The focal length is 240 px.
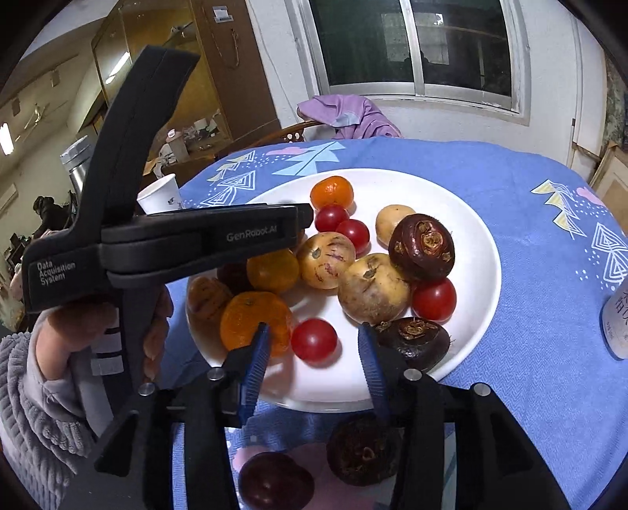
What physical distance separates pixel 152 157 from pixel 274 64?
3.443 feet

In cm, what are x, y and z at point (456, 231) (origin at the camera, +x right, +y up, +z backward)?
(12.4, 3.2, -18.5)

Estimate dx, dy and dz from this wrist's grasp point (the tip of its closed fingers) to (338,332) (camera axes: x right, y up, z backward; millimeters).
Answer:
(15, -8, -32)

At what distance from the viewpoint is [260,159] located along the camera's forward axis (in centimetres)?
46.0

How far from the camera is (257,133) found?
109.3cm

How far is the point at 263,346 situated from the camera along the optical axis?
0.10m

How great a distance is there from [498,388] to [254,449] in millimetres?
164

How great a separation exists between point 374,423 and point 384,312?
0.06 m

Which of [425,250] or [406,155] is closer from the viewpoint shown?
[425,250]

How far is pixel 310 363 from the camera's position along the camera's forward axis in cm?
13.7

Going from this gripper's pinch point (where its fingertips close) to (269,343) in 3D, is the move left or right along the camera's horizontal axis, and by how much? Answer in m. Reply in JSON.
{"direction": "left", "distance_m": 0.024}

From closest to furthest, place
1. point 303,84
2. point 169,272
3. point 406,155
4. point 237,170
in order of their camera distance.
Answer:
point 169,272 < point 406,155 < point 237,170 < point 303,84

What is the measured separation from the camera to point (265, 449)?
11.8cm

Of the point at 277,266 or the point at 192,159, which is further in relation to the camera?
the point at 192,159

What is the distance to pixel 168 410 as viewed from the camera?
0.06 meters

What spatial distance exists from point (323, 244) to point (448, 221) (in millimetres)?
122

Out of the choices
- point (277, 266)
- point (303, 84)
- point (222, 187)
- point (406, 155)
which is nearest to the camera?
point (277, 266)

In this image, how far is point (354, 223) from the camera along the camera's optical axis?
197 mm

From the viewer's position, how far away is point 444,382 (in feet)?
0.41

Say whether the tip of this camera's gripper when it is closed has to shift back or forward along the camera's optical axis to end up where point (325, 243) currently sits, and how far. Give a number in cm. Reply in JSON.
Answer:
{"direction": "forward", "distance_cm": 4.2}

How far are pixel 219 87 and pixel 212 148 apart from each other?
0.31 m

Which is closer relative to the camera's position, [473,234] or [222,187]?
[473,234]

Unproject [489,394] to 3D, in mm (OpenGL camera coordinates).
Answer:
(58, -42, -57)

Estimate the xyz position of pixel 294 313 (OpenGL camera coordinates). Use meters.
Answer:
(-0.016, -0.035, -0.180)

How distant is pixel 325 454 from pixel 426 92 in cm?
139.6

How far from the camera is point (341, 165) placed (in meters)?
0.35

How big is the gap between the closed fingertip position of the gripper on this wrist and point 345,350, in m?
0.03
